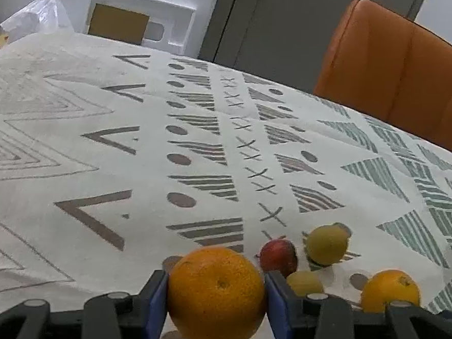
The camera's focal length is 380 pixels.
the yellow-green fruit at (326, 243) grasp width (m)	0.028
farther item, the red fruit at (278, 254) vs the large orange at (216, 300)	red fruit
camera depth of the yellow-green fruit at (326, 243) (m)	0.235
